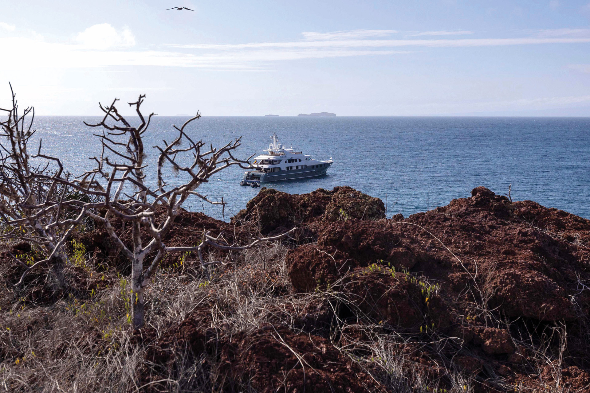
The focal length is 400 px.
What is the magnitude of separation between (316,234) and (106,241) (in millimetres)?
2889

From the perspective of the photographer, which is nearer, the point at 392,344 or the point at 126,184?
the point at 392,344

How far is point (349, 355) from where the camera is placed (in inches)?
122

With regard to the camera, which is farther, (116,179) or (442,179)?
(442,179)

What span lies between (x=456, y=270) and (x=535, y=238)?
1.35 meters

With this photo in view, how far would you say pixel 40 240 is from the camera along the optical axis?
423 cm

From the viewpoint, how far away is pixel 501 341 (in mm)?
3281

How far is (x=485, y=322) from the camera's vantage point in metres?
3.56

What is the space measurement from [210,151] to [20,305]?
9.18 ft

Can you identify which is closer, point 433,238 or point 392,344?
point 392,344

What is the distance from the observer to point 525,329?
364 centimetres

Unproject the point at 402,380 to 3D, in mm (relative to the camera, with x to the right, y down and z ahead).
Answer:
(796, 1364, 2941)

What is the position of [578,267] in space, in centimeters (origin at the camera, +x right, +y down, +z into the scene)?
(317, 80, 444)

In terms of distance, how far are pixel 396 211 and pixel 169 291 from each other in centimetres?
2918

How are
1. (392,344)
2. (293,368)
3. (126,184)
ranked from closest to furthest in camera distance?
(293,368), (392,344), (126,184)

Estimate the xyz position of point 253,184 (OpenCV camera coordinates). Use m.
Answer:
(-4.85, -1.47, 46.91)

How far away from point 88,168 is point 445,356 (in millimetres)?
64133

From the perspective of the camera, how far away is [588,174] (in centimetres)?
5250

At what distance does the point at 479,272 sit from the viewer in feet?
13.2

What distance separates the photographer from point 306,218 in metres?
6.52

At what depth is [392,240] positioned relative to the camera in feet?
14.1

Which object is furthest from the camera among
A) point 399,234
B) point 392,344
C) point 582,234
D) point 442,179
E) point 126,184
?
point 442,179

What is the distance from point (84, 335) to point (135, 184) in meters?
1.33
